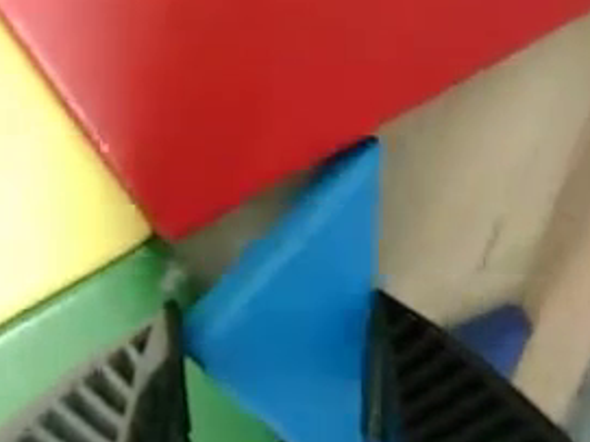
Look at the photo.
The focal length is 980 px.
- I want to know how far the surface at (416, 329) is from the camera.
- 11.7 centimetres or so.
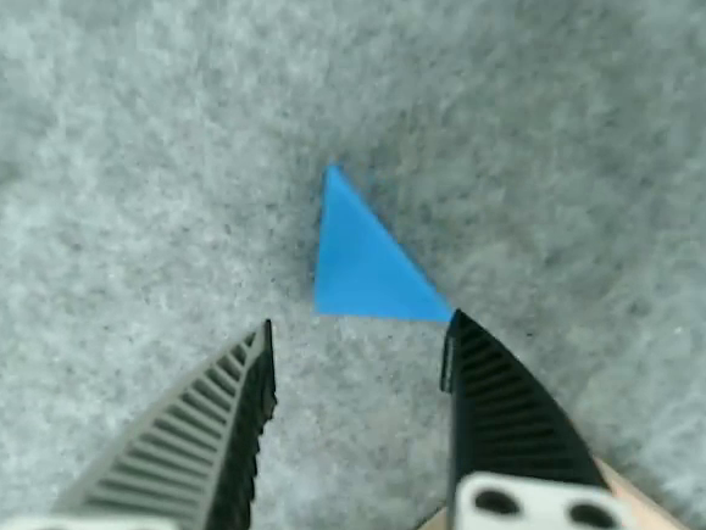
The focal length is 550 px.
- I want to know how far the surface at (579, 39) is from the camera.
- 11.1 centimetres or so.
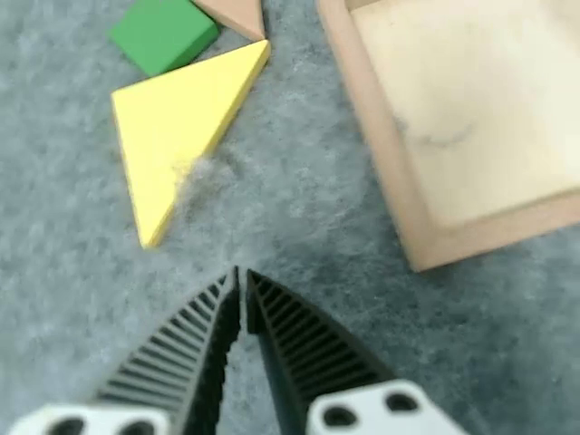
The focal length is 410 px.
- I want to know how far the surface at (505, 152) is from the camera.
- 15.0 centimetres or so.
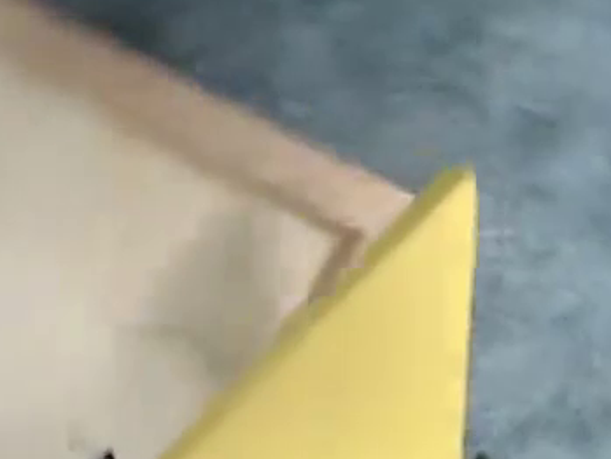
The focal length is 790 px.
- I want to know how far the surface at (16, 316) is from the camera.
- 15.4 centimetres or so.
